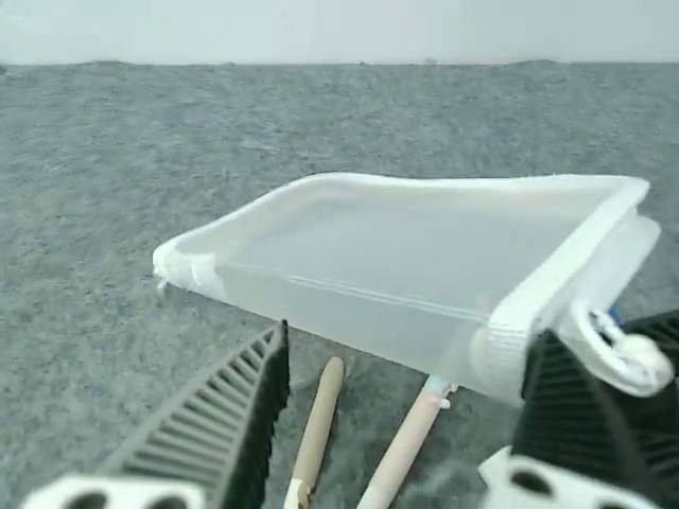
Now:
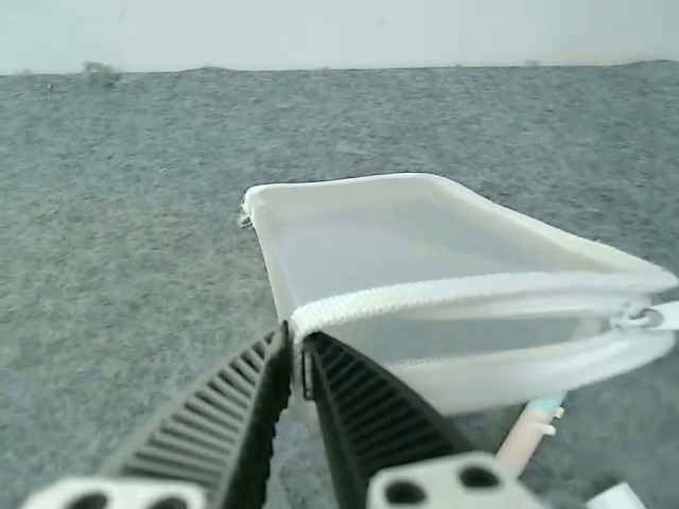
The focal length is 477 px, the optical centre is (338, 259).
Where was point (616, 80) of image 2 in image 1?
[505, 77]
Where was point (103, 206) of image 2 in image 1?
out of view
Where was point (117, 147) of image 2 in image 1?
[1, 146]
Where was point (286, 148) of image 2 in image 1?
[190, 144]
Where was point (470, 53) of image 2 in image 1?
[372, 51]
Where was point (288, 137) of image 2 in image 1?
[191, 133]
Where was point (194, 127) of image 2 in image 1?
[89, 123]
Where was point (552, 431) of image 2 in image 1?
[447, 404]
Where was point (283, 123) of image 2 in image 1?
[187, 119]
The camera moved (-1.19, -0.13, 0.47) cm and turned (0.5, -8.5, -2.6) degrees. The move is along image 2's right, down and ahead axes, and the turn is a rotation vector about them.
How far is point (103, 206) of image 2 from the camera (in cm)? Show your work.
Same point in image 1: out of view, so can't triangulate
Depth: about 30.2 cm
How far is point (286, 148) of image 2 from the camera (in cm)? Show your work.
Same point in image 1: (190, 144)
Lens distortion: small
With the camera's turn undone = (190, 144) rotated by (-0.5, 8.5, 2.6) degrees = (270, 147)
Parallax in x = 270 - 286 = -16 px
Pixels from centre = 270 - 338 = -68 px
Depth = (focal length * move right - pixels from centre * move ahead) / parallax = (477 * (-1.19) - (-68) * 0.47) / (-16) = (-567.63 - (-31.96)) / (-16) = -535.67 / (-16) = 33.5 cm
